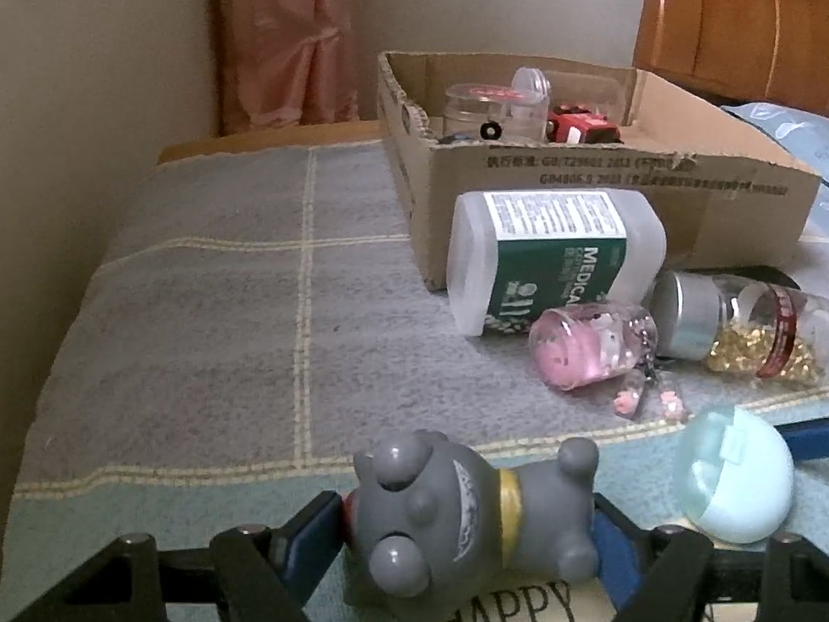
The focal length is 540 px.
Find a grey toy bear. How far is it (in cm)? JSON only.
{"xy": [469, 519], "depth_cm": 13.1}
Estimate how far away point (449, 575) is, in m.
0.131
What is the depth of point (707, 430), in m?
0.185
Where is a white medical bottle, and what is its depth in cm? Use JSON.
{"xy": [556, 260], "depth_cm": 20.2}
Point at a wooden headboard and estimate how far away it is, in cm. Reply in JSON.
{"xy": [792, 24], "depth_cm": 97.2}
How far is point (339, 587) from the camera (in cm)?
15.0
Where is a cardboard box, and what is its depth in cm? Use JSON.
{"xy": [613, 180], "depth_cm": 23.7}
